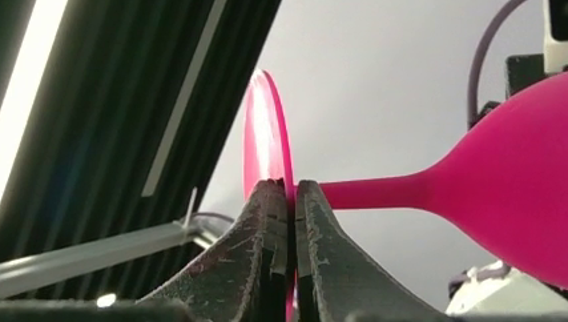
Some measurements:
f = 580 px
* **pixel (402, 55) depth from viewpoint (m):** 0.91
* **3D dist pixel (524, 229) to pixel (208, 143) (m):** 2.97
* **range to pixel (149, 53) (m):** 2.44
* **proximity winner pixel (524, 229) vs pixel (137, 201):** pixel (524, 229)
* **distance camera to pixel (124, 1) (m):** 2.19
* **estimated depth of pixel (536, 297) (m):** 0.47
